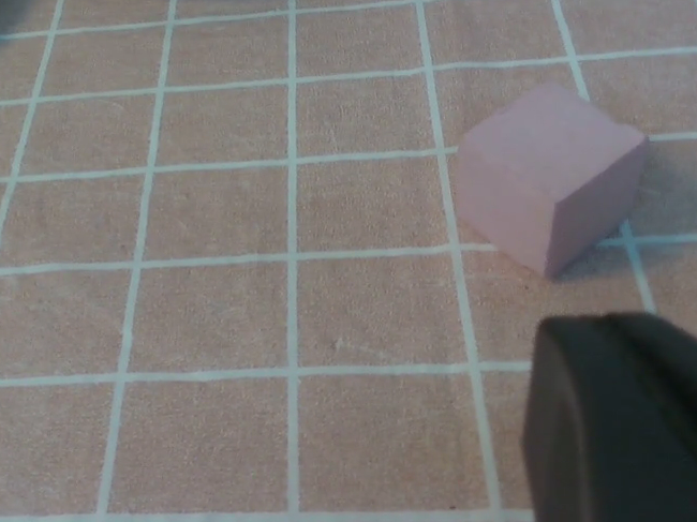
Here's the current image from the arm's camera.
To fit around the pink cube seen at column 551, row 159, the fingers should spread 0.050 metres.
